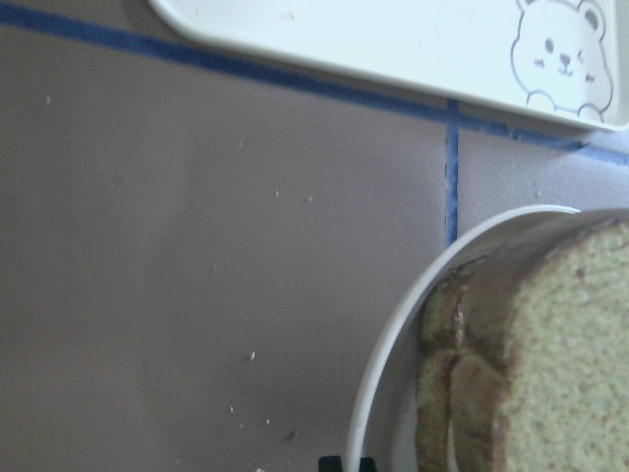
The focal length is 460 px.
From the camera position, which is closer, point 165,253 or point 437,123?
point 165,253

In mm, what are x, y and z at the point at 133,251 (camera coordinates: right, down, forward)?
(-87, 6, 218)

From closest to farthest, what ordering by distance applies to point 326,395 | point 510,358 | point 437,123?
1. point 510,358
2. point 326,395
3. point 437,123

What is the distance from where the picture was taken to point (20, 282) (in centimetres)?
19.8

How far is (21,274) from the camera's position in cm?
19.9

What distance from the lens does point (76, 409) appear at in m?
0.204

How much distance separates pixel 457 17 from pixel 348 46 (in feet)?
0.303

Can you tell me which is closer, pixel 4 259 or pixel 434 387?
pixel 434 387

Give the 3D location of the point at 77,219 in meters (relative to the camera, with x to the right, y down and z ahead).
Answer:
(-0.109, -0.009, 0.209)

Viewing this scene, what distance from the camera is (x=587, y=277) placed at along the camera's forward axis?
14.0cm

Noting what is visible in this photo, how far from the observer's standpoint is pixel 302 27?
25.8cm

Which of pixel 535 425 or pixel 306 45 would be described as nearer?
pixel 535 425

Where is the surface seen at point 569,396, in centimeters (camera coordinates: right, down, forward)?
(7.8, 4.8, 13.9)

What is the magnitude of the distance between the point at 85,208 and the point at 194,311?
0.070m

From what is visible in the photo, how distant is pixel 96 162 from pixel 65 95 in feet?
0.109

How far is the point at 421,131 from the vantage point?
29.5 centimetres

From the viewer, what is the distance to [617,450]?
14.4 centimetres

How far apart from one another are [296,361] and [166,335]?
7.0 centimetres

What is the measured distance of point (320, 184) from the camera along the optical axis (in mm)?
262

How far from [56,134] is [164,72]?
0.196 feet

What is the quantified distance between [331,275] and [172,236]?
9.0 cm

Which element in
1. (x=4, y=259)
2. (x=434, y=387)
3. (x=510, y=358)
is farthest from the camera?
(x=4, y=259)

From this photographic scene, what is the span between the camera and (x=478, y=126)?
31.5 centimetres
